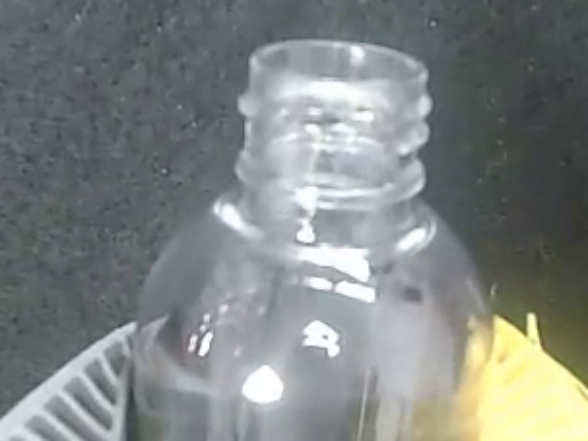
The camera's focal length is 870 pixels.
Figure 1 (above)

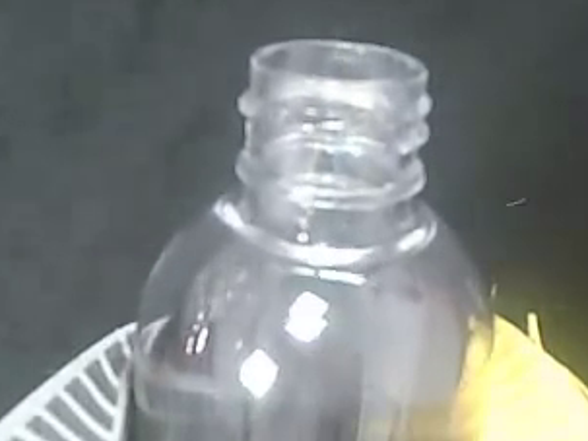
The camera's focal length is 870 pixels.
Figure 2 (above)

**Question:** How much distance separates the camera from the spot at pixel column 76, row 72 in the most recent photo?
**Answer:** 24.6 cm

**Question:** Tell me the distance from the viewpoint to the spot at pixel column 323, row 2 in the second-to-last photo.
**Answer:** 17.3 cm

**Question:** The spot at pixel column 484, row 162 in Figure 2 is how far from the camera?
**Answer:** 22.1 cm

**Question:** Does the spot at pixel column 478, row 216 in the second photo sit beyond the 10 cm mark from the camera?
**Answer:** Yes

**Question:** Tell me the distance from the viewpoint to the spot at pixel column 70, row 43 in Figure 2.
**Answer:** 24.6 cm

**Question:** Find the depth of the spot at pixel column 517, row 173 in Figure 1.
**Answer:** 17.1 cm

